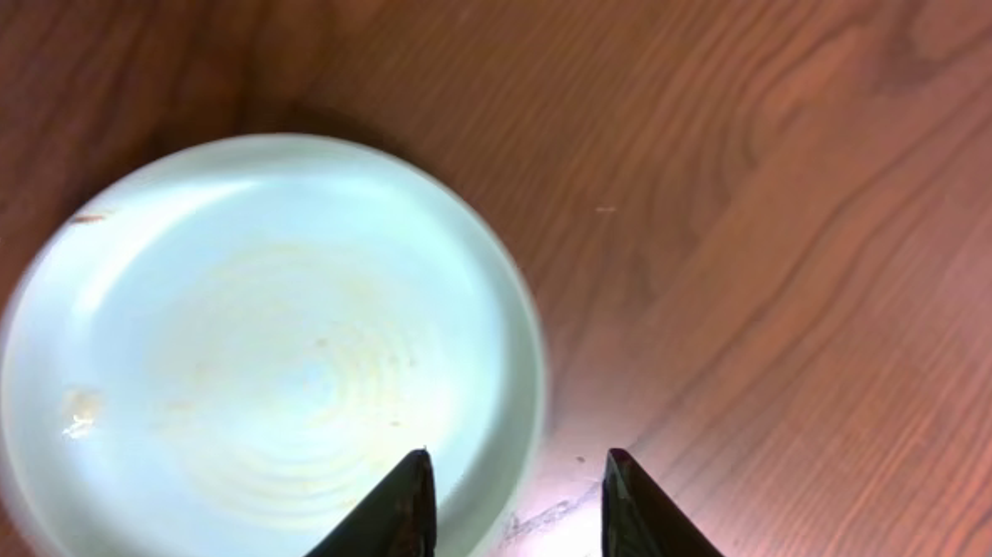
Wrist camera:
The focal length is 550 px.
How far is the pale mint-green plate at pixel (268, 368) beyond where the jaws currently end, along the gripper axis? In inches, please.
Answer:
5 in
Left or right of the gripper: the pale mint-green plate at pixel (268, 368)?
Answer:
left
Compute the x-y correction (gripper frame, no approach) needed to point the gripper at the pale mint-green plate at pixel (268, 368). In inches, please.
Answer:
left by 4 in; down by 2 in
